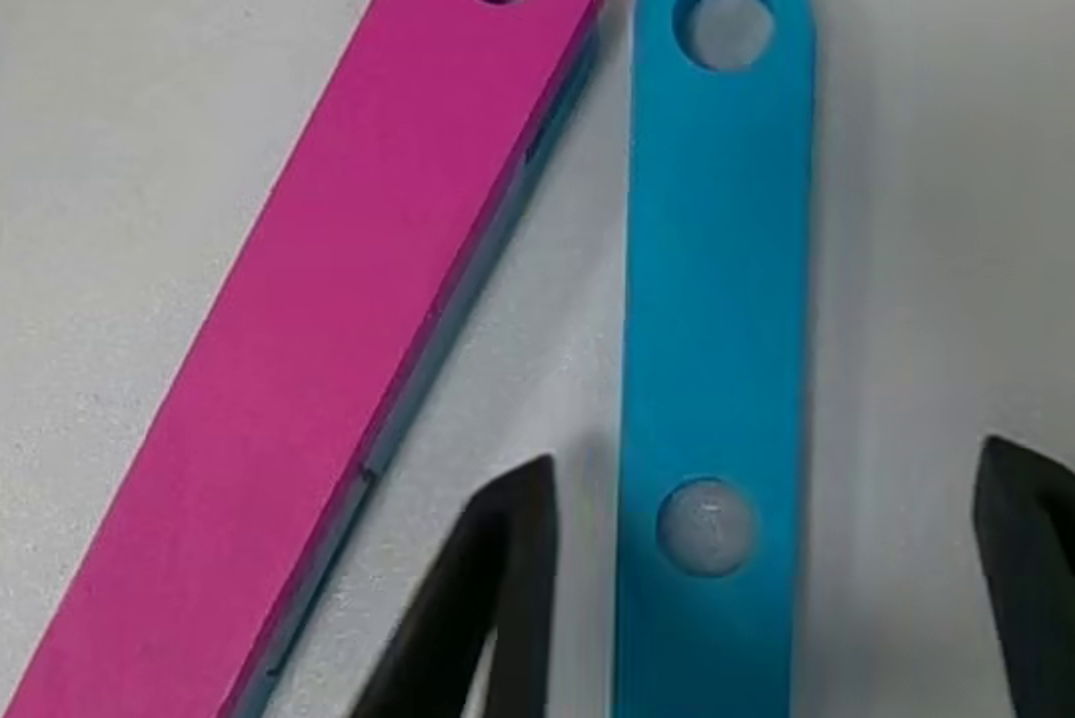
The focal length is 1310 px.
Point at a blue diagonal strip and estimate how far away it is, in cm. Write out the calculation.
Pixel: (708, 529)
Edge pixels: (619, 523), (803, 529)
Apparent size = √((803 - 619)² + (529 - 523)²) = 184 px
Actual size ≈ 1.8 cm
Distance = focal length × actual size / apparent size = 1310 × 1.8 / 184 = 12.8 cm
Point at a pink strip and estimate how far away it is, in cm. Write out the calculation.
Pixel: (258, 451)
Edge pixels: (153, 419), (350, 521)
Apparent size = √((350 - 153)² + (521 - 419)²) = 222 px
Actual size ≈ 2.1 cm
Distance = focal length × actual size / apparent size = 1310 × 2.1 / 222 = 12.4 cm
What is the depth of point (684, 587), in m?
0.13
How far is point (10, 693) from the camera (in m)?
0.14
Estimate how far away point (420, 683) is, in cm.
11.3
